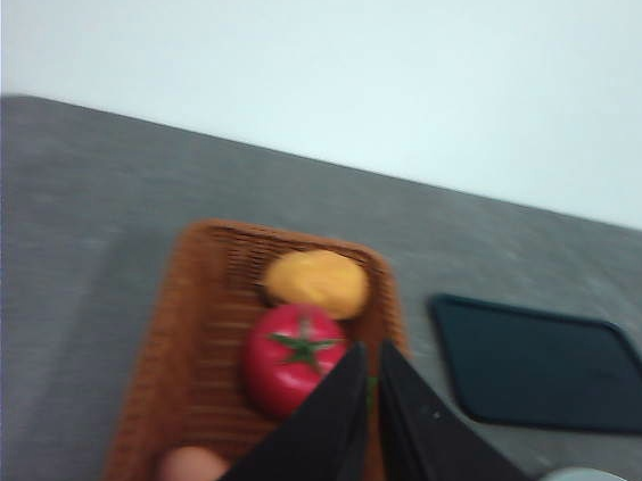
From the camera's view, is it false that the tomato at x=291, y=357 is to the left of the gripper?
no
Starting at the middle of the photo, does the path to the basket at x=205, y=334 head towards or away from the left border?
towards
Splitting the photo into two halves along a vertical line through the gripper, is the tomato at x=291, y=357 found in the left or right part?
left
